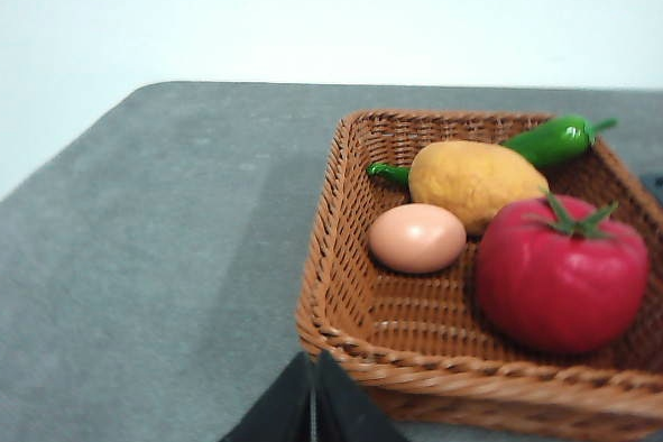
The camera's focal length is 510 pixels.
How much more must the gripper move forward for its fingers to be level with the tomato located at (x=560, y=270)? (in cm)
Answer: 10.7 centimeters
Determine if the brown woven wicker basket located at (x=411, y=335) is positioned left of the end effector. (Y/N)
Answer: N
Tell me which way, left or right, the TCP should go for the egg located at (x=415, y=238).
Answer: Right
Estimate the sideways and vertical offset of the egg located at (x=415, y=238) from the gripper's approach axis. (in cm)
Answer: 6.0 centimeters right, 3.2 centimeters down
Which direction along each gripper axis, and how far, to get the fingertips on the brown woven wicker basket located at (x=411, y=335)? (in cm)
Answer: 5.3 centimeters right, 7.5 centimeters down, 14.1 centimeters forward
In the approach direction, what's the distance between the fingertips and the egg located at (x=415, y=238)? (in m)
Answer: 0.181 meters
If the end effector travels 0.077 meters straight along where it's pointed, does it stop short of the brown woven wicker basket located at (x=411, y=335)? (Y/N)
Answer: Y
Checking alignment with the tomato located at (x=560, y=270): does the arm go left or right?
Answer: Right
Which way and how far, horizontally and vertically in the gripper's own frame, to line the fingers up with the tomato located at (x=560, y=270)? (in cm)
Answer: 11.0 centimeters right, 2.1 centimeters down
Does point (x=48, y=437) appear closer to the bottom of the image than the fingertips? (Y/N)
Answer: Y
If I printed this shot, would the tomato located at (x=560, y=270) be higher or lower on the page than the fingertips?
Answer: Higher
